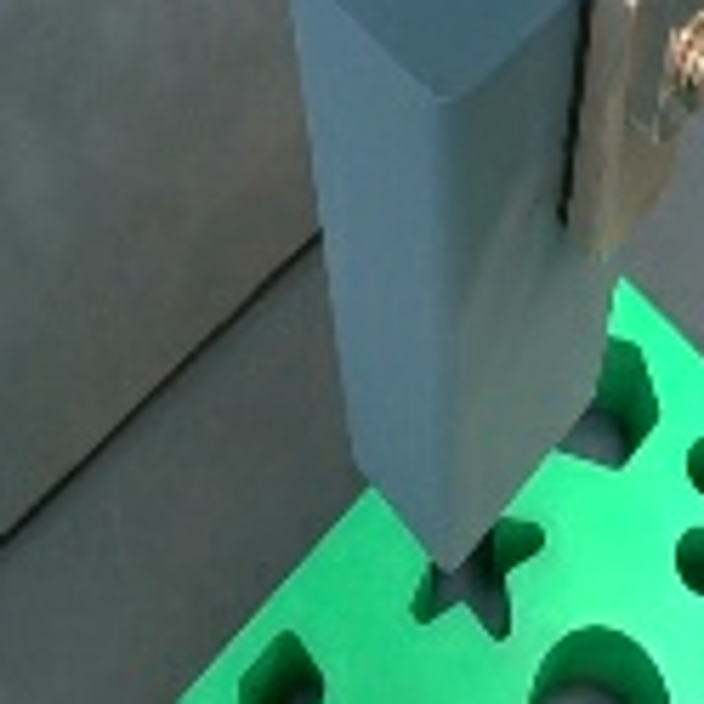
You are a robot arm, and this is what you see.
Pixel <451, 235> from pixel <70, 474>, distance?
A. 14 in
B. 21 in
Answer:
A.
Find the distance between pixel <70, 474> and the camera.
A. 8 in
B. 17 in
Answer:
B.
Let me know whether pixel <326, 144> is farther from the camera than 2.3 in.
A. No
B. Yes
Answer:
B.
Could you check which is nearer to the camera, pixel <36, 559> or pixel <343, 695>?
A. pixel <36, 559>
B. pixel <343, 695>
Answer:
B.
Guess how far pixel <88, 349> is from the lens.
A. 17 in
B. 9 in
Answer:
A.
What depth does the camera see pixel <451, 235> at?
A. 5 in
B. 2 in
Answer:
A.
Range to pixel <434, 212>?
A. 5 in
B. 2 in
Answer:
A.
